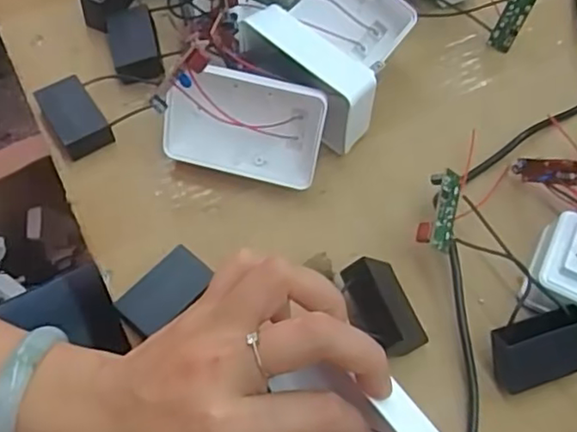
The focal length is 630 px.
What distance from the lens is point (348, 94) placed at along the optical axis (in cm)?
34.3

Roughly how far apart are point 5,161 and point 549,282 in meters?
0.937

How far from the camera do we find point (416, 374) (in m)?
0.320

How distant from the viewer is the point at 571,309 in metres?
0.317

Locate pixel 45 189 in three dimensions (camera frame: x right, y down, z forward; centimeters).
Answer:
(-38.9, -4.3, 101.3)

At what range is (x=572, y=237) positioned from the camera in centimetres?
32.9

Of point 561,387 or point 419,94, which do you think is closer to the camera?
point 561,387

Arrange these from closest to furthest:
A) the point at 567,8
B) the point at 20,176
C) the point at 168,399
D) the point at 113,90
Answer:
1. the point at 168,399
2. the point at 113,90
3. the point at 567,8
4. the point at 20,176

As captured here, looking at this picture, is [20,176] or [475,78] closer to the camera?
[475,78]

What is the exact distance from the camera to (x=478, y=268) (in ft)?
1.136

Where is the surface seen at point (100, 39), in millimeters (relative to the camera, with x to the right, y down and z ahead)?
(-130, -122, 438)

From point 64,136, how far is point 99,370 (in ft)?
0.503

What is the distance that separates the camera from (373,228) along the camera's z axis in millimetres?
359

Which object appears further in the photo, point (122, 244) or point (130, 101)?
point (130, 101)

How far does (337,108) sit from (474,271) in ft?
0.411

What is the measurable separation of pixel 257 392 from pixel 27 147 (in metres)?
0.929

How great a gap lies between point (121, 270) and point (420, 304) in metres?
0.165

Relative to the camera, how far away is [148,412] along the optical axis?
9.81 inches

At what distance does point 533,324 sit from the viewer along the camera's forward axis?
31.1 centimetres

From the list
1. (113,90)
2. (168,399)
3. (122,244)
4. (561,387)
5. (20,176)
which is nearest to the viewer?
(168,399)

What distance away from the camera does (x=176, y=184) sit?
1.248 ft

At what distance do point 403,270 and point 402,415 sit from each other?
0.342ft

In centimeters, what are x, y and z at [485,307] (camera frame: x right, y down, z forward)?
(10.8, 5.0, 34.0)
